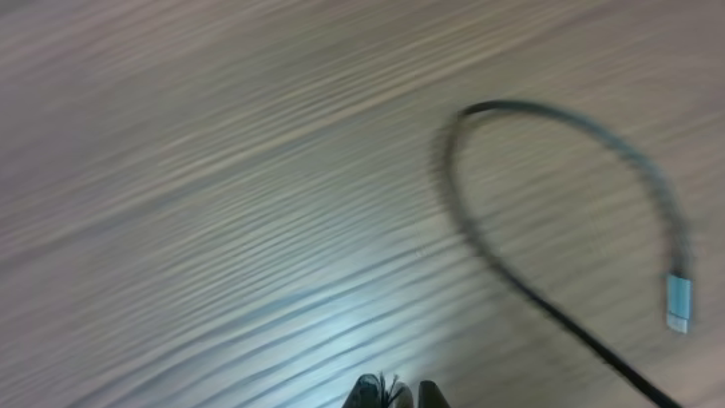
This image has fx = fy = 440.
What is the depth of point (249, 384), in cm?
22.5
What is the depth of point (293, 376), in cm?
22.6
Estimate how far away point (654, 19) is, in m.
0.28
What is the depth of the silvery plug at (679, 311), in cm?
24.0
